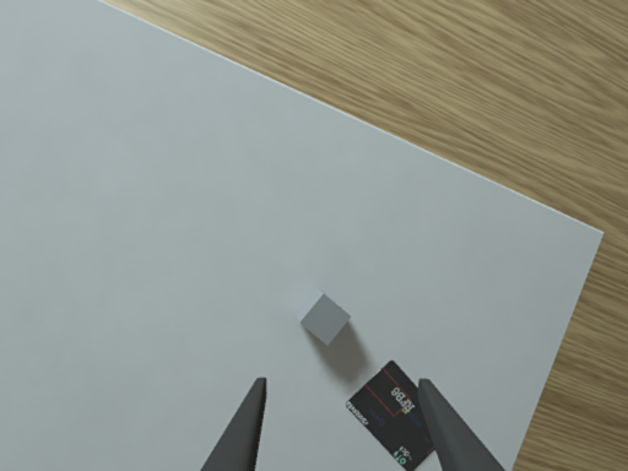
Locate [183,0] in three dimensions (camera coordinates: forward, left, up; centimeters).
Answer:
(95.4, 30.0, 53.9)

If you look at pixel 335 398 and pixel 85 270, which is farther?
pixel 335 398

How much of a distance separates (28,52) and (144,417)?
27.6 cm

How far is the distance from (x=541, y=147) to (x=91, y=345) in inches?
45.74

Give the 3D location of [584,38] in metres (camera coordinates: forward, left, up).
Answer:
(1.118, -0.728, 0.530)

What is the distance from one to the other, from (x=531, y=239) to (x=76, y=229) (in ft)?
1.195

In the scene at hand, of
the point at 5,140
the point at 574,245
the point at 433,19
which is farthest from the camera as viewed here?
the point at 433,19

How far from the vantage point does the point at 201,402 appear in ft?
1.052

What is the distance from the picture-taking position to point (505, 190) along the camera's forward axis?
1.156 feet

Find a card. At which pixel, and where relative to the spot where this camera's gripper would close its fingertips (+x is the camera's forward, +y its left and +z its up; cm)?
(394, 416), offset (20.9, -5.7, -10.1)

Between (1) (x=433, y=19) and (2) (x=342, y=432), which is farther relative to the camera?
(1) (x=433, y=19)

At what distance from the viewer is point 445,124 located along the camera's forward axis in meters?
1.068

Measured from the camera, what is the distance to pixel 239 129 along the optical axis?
315 millimetres

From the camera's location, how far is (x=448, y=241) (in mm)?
346

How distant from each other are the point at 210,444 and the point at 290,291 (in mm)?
134

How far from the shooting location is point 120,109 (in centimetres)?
30.2

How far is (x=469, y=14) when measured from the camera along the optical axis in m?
1.064

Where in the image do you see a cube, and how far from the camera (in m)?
(321, 315), 0.304 m

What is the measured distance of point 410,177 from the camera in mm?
339
